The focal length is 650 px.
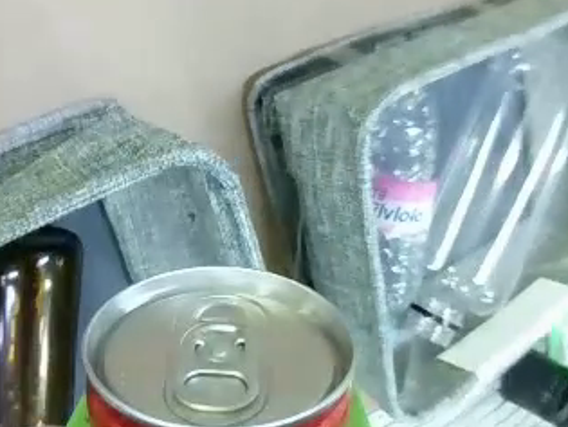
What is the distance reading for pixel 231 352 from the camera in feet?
0.390

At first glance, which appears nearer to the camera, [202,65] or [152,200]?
[152,200]

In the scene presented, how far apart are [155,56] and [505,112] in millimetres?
295

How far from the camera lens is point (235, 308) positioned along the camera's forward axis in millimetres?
128

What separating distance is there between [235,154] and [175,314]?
0.902 ft

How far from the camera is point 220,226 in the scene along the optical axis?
0.292 m

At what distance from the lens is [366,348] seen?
375 mm

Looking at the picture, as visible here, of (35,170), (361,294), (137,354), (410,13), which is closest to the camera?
(137,354)

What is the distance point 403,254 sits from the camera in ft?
1.441

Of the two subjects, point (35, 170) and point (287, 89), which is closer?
point (35, 170)

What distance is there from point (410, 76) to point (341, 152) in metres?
0.052

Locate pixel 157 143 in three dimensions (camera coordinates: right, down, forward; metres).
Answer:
(-0.051, -0.029, 0.262)

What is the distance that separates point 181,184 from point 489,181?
0.297 metres

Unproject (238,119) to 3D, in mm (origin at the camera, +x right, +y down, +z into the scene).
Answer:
(-26, -56, 391)

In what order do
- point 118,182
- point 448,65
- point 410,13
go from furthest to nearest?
point 410,13 > point 448,65 > point 118,182

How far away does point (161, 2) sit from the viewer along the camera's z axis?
350 mm

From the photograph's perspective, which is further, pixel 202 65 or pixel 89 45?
pixel 202 65

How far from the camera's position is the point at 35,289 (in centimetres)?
30.1

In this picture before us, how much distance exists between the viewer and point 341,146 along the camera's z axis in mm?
325

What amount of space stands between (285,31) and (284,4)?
1.7 centimetres

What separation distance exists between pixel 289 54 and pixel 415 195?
0.397ft

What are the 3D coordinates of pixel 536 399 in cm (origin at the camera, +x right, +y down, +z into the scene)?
(34.6, 24.3, 81.5)

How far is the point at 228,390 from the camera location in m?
0.111
